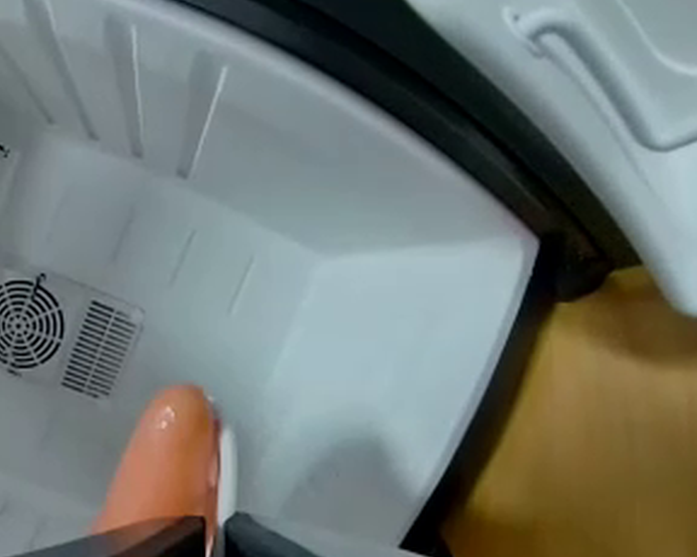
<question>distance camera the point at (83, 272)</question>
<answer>Somewhere near 26.1 cm.</answer>
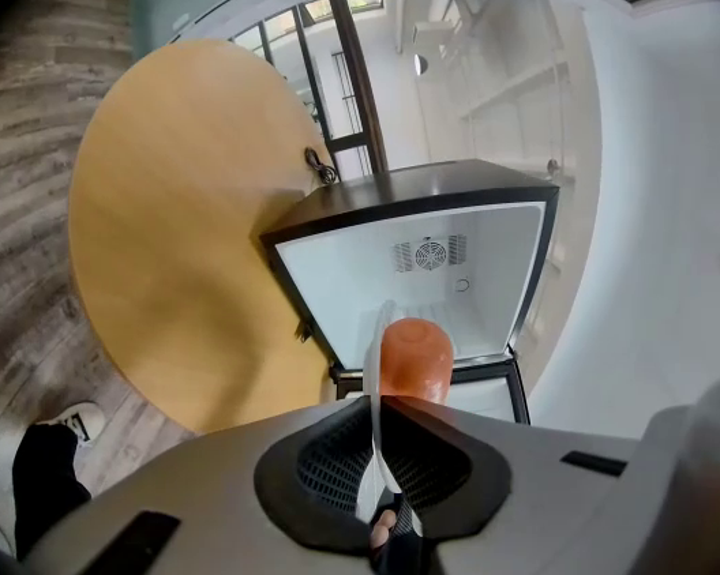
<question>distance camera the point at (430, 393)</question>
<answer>Somewhere near 11.0 cm.</answer>
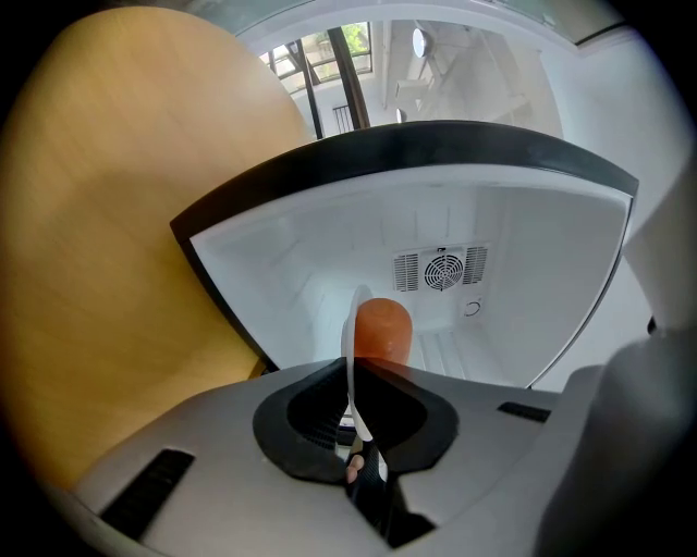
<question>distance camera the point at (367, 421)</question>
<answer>Somewhere near 8.9 cm.</answer>
